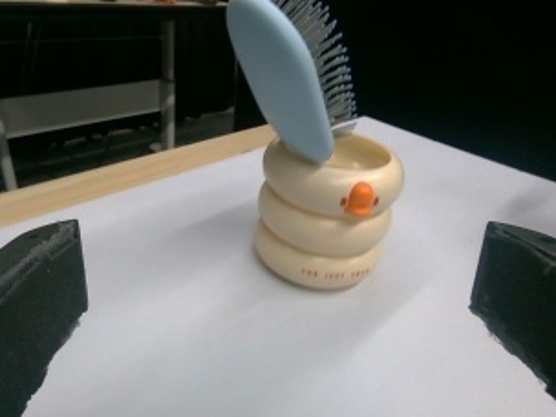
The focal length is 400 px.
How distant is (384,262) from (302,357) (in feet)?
0.443

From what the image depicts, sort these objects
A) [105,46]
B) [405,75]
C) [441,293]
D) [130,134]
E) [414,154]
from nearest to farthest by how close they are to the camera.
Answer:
[441,293], [414,154], [405,75], [105,46], [130,134]

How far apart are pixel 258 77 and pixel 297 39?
0.124 feet

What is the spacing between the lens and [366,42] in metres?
1.359

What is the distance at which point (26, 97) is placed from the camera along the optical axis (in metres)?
1.381

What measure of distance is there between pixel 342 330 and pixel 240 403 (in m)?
0.091

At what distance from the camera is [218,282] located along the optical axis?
301 millimetres

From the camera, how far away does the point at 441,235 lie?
407 mm

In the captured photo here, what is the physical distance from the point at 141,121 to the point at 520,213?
203.1 centimetres

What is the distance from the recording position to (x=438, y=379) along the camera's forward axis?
256 millimetres

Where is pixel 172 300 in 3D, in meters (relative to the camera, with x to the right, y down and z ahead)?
(-0.075, 0.066, 0.277)

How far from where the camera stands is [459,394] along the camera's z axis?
24.9cm

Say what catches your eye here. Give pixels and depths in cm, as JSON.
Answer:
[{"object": "hairbrush", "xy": [291, 72], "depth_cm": 20.1}, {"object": "holder", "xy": [326, 213], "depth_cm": 26.8}]

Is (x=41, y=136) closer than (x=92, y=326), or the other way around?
(x=92, y=326)

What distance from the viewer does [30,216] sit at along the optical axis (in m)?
0.341

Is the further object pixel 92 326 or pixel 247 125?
pixel 247 125

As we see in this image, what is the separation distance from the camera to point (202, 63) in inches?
86.24

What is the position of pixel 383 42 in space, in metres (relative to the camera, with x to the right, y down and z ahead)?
(0.334, -0.532, 1.304)
